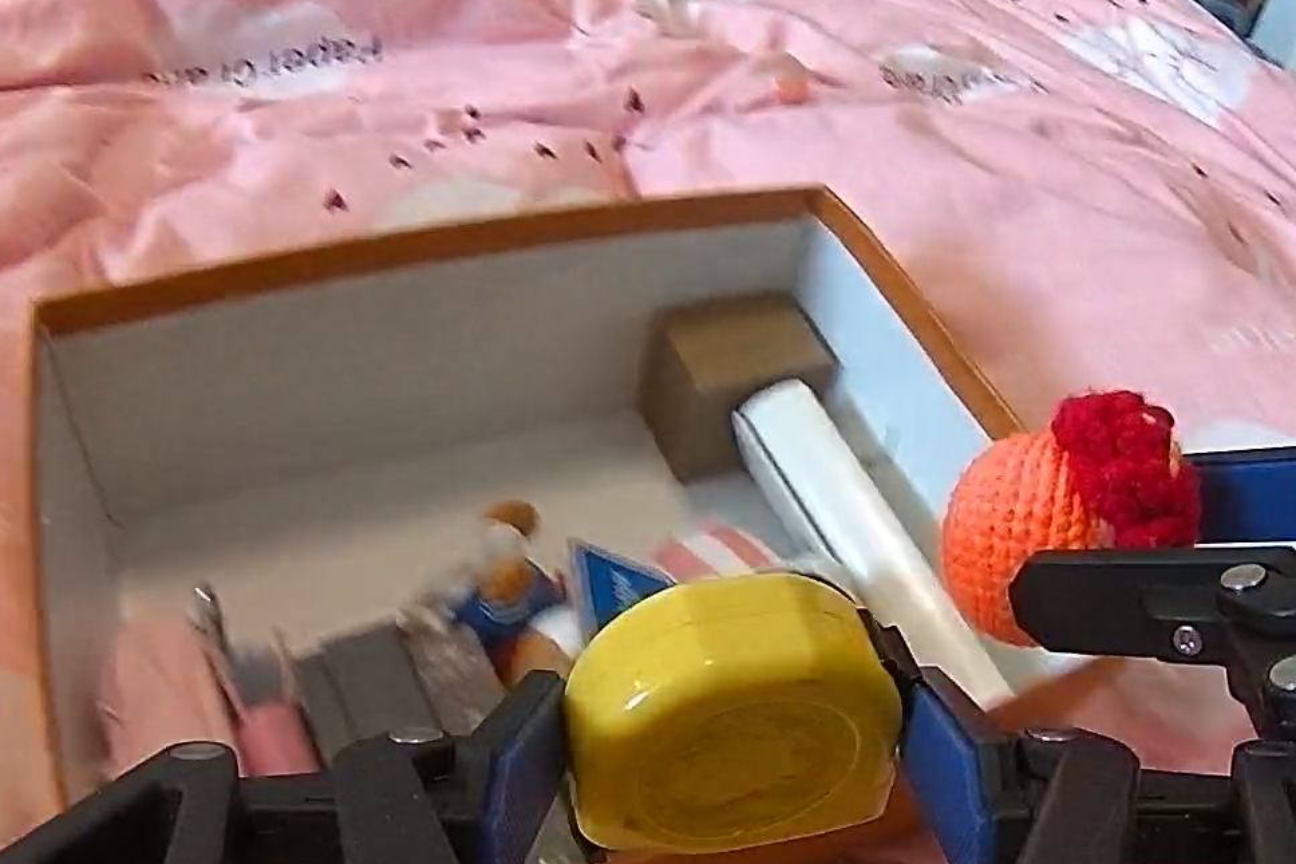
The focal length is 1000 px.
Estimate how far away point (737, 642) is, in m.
0.127
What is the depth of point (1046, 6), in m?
0.958
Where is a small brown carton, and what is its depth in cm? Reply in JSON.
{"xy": [731, 371], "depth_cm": 38.1}
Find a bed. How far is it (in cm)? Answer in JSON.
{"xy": [339, 0], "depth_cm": 59.5}
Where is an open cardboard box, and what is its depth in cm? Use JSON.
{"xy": [421, 257], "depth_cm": 32.0}
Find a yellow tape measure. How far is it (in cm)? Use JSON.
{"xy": [731, 720], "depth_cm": 12.7}
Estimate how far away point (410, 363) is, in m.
0.352
